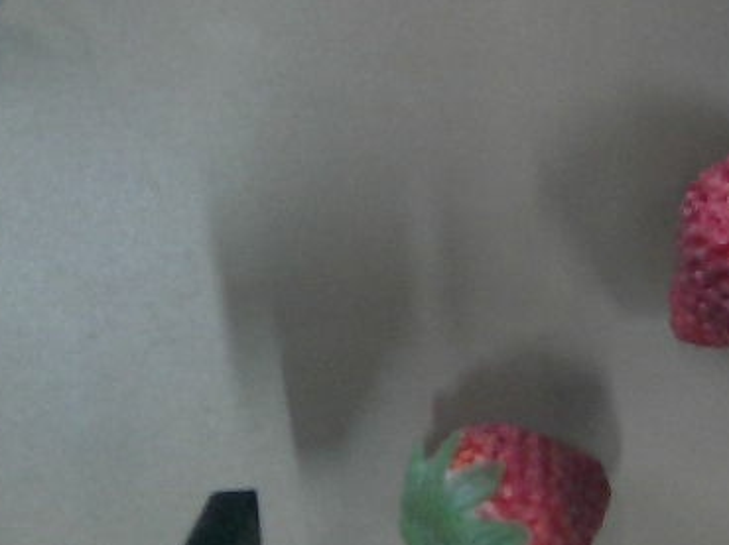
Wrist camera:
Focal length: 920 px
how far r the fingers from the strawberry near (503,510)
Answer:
About 1.6 centimetres.
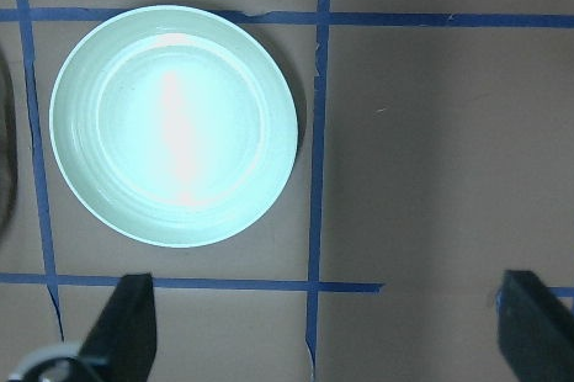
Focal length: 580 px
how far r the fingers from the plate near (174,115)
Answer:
About 33.5 centimetres.
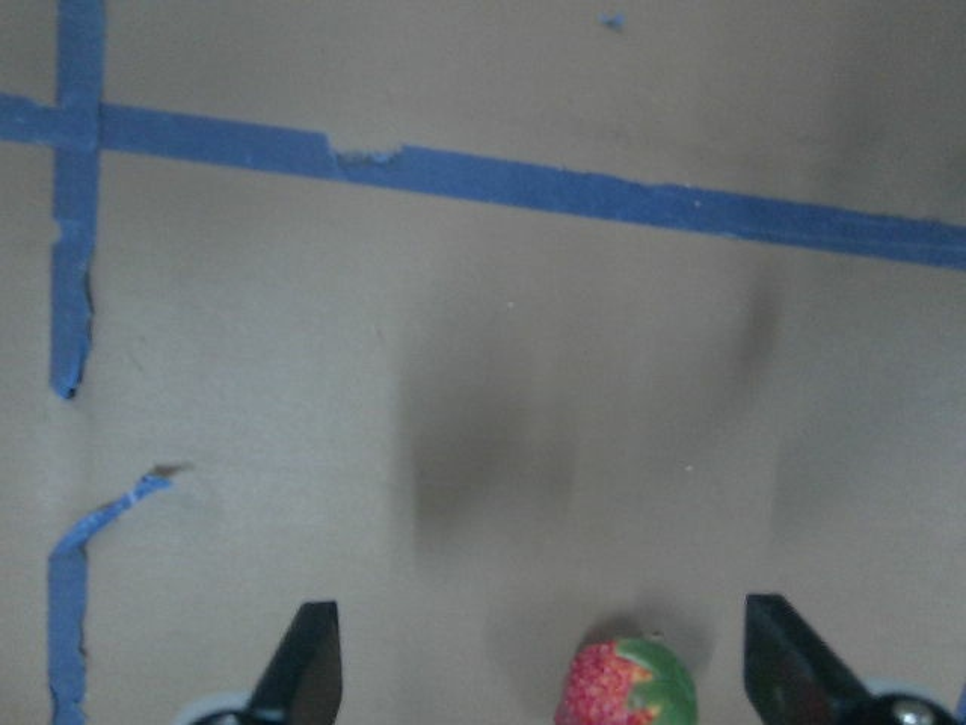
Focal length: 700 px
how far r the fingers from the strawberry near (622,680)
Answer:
About 2.5 centimetres.
